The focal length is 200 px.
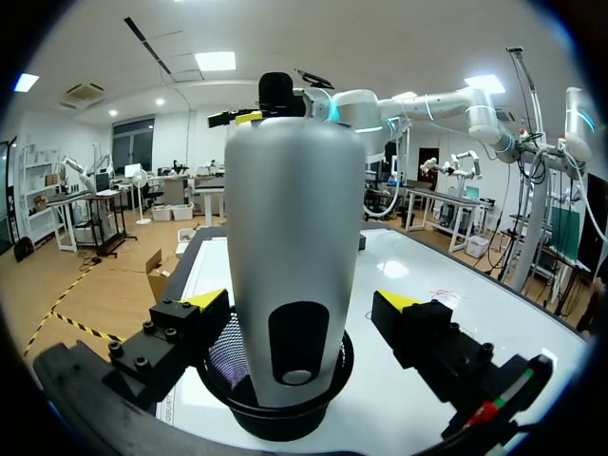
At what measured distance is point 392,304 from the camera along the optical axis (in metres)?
0.085

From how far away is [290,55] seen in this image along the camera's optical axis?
7.107ft

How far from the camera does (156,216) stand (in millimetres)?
2931

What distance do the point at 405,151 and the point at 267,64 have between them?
397.3cm

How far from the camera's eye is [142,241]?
2.075m

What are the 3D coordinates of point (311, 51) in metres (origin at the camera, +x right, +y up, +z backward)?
(0.100, 2.352, -2.048)

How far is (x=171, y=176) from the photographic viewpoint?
318.6cm

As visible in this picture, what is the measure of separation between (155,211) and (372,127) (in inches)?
149.02

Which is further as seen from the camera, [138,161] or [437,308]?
[138,161]

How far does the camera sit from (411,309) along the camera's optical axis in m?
0.073

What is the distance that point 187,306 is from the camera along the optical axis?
0.230 ft

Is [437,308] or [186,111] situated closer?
[437,308]

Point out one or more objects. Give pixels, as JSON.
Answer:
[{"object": "probe", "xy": [286, 247]}, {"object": "holder", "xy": [276, 418]}]

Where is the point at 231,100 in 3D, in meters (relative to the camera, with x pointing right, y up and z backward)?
(-1.652, 2.758, -3.762)

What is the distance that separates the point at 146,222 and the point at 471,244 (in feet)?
17.559

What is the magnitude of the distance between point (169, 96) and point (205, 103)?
0.988 metres

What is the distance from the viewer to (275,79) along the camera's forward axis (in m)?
0.300
